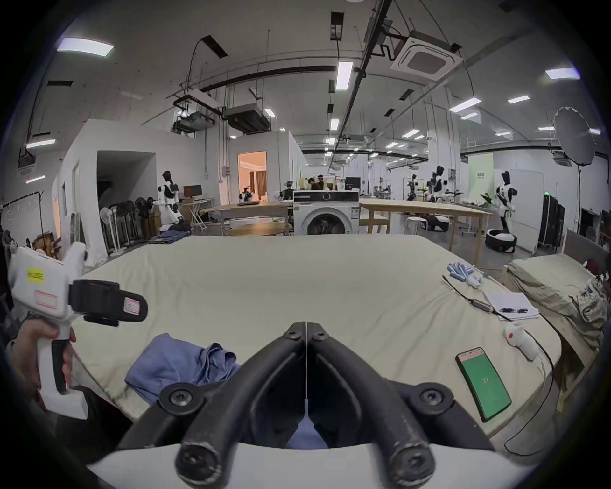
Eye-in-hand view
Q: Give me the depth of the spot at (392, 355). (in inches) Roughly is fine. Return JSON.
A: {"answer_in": 11}
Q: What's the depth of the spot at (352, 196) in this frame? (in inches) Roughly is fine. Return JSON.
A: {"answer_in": 59}
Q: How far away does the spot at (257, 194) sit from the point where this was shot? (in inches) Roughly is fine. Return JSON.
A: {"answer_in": 265}
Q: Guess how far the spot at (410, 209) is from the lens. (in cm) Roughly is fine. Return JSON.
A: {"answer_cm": 146}
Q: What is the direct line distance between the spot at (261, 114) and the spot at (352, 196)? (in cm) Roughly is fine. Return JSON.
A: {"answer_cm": 524}
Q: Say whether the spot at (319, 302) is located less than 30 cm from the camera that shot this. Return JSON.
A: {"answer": false}
